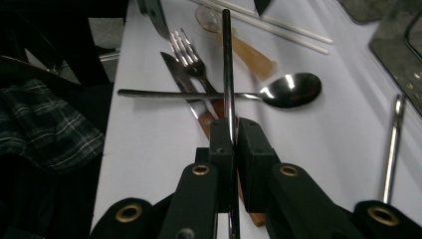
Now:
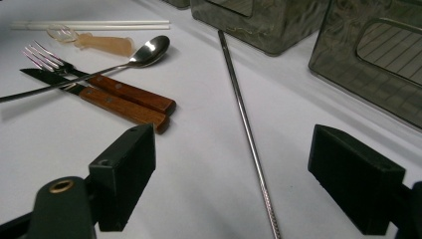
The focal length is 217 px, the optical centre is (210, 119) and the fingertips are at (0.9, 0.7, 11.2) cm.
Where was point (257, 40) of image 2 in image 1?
out of view
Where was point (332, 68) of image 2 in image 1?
out of view
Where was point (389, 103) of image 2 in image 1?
out of view
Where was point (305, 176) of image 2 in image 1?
out of view
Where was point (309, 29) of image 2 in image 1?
out of view
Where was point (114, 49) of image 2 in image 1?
[252, 65]
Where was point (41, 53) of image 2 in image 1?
[182, 40]
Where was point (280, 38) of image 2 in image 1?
out of view
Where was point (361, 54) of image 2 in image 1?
out of view
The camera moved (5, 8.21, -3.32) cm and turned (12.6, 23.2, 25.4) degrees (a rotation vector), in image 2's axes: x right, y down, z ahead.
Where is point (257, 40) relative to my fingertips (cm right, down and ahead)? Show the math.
In image 1: out of view, so can't triangulate
Depth ~ 22.8 cm
Right of the camera = (x - centre x) * depth / focal length = (257 - 210) * 22.8 / 217 = 4.9 cm
Down from the camera = (y - centre y) * depth / focal length = (40 - 119) * 22.8 / 217 = -8.3 cm
Offset = (right, down, depth) - fingertips = (4.9, -8.3, 22.8) - (0.9, 0.7, 11.2) = (4.0, -9.0, 11.6) cm
Between the fingers? no
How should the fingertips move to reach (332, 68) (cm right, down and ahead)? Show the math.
In image 1: out of view, so can't triangulate
Depth ~ 18.4 cm
Right of the camera = (x - centre x) * depth / focal length = (332 - 210) * 18.4 / 217 = 10.3 cm
Down from the camera = (y - centre y) * depth / focal length = (68 - 119) * 18.4 / 217 = -4.3 cm
Offset = (right, down, depth) - fingertips = (10.3, -4.3, 18.4) - (0.9, 0.7, 11.2) = (9.4, -5.0, 7.2) cm
Between the fingers? no
